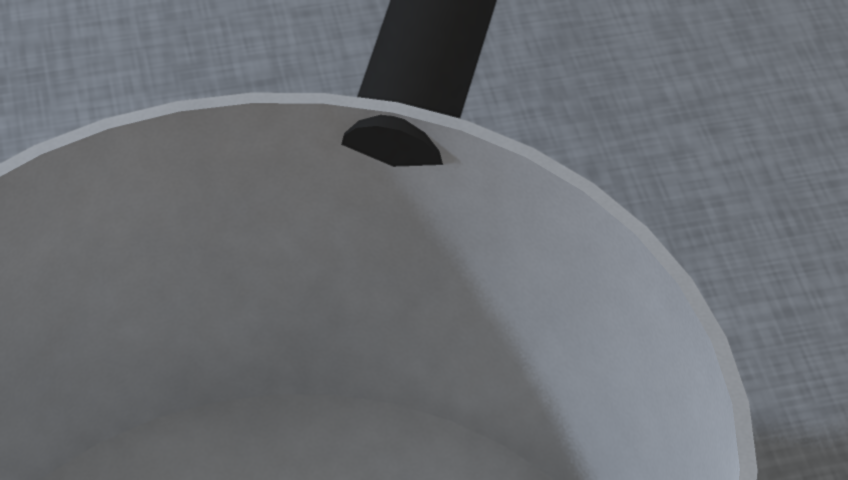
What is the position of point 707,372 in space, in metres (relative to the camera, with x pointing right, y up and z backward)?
(0.052, -0.024, -0.389)

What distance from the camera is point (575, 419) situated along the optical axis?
17.88 inches

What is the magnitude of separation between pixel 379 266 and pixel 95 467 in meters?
0.081

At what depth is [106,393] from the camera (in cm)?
47.2

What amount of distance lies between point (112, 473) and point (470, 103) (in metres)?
0.147

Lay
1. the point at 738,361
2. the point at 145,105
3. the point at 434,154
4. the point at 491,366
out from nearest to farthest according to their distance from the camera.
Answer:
the point at 434,154, the point at 491,366, the point at 738,361, the point at 145,105

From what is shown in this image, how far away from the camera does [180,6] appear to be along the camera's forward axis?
58.6 centimetres

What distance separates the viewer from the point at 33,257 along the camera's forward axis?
431mm

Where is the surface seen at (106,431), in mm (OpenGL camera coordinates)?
(-71, -43, -480)

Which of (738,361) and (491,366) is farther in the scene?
(738,361)

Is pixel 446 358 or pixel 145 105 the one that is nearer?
pixel 446 358

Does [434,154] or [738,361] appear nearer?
[434,154]

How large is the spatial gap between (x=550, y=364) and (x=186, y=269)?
0.263 feet

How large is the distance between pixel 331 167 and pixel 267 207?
1.8 centimetres

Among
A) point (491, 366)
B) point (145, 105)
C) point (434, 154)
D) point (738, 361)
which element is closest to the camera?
point (434, 154)

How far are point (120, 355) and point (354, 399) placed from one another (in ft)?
0.187

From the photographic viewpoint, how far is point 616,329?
423 mm

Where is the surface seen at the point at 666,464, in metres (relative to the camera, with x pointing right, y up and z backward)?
(0.048, -0.044, -0.423)

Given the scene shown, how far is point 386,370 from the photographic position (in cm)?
48.1

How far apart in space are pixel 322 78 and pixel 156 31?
4.9 centimetres

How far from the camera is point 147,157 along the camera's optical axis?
0.429m

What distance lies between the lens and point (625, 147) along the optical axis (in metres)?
0.550

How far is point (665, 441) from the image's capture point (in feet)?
1.378
